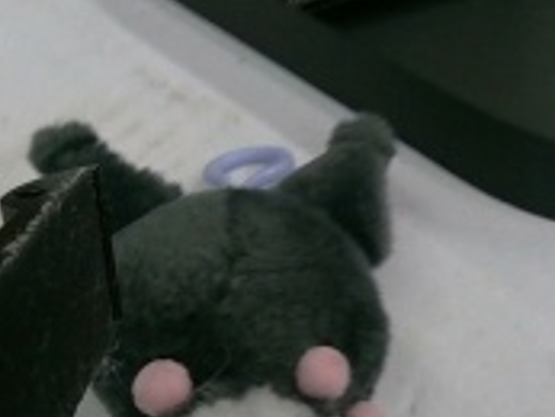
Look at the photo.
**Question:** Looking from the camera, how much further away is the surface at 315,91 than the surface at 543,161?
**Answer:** about 0.047 metres

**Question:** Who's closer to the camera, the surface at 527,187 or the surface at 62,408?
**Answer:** the surface at 62,408

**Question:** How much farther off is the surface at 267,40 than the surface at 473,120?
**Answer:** about 0.047 metres

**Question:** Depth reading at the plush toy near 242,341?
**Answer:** about 0.122 metres

